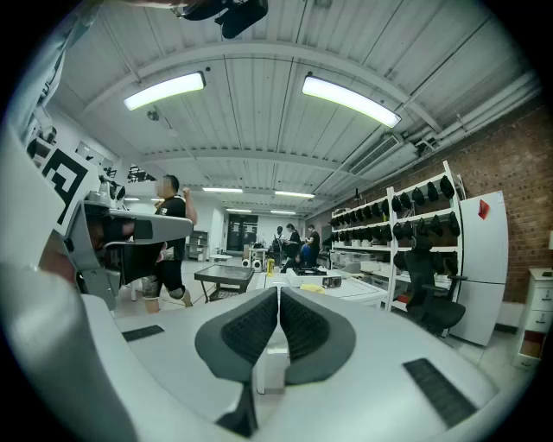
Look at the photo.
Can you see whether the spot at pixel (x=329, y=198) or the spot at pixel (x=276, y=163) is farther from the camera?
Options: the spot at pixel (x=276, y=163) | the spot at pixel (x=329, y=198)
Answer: the spot at pixel (x=329, y=198)
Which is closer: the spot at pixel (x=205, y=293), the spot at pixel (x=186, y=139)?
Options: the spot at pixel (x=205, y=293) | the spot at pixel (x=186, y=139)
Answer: the spot at pixel (x=205, y=293)
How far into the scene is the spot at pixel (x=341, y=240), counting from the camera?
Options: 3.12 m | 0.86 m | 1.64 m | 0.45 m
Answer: 3.12 m
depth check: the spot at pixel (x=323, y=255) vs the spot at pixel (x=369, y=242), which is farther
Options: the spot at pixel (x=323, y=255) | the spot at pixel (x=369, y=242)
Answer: the spot at pixel (x=323, y=255)
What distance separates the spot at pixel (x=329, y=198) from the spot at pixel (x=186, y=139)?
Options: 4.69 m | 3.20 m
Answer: 4.69 m
